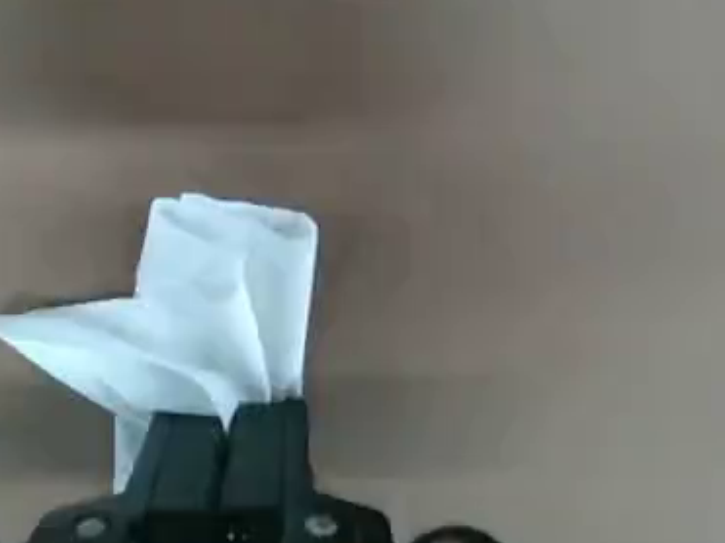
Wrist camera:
> What distance is there between the white tissue at x=213, y=327 and the point at x=509, y=161? Report lengths in cm. No need to be exact.
7
> The point at x=645, y=422 or the point at x=131, y=405: which one is farther away from the camera?
point at x=645, y=422
> How far do you reckon the point at x=602, y=30 is from the point at x=327, y=489? Report lengths in cm. No need to be exact.
12
> Tell me the distance from the viewpoint to the white tissue at x=213, y=327. Report lengths in cm. No need to be exact.
15
> For this image, determine the depth of the point at x=602, y=30. Report lengths in cm. No need to be exact.
14
